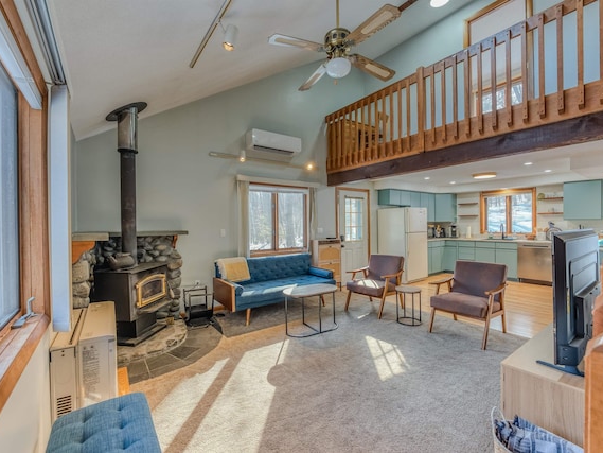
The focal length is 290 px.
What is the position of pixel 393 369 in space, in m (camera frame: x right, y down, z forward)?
(0.80, 1.25, 2.60)

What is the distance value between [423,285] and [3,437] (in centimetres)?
595

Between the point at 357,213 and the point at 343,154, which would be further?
the point at 357,213

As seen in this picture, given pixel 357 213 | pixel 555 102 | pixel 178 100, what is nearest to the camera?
pixel 555 102

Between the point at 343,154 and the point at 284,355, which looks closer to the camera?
the point at 284,355

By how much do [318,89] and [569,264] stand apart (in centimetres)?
525

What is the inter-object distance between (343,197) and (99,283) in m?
4.44

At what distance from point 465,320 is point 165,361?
358cm

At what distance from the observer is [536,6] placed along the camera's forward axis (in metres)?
4.43

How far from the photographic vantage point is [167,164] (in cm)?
402

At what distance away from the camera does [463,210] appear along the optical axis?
24.0 ft

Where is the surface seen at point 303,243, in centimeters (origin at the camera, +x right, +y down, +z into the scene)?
(3, 32, 548)

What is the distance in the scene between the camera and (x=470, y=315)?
3091mm

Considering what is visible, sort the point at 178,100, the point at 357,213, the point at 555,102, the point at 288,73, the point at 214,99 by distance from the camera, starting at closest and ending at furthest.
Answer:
the point at 555,102
the point at 178,100
the point at 214,99
the point at 288,73
the point at 357,213

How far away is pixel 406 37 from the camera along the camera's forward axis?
19.0 ft

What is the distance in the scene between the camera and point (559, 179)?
5.43m

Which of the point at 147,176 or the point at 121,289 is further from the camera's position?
the point at 147,176

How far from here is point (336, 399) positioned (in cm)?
218

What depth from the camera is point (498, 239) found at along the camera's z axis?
21.3 feet

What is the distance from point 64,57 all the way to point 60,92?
21cm

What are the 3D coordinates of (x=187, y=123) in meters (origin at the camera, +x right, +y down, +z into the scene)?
(-1.66, -1.48, 4.18)

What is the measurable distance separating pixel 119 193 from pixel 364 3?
12.6 ft

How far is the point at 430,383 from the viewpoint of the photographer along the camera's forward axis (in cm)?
239
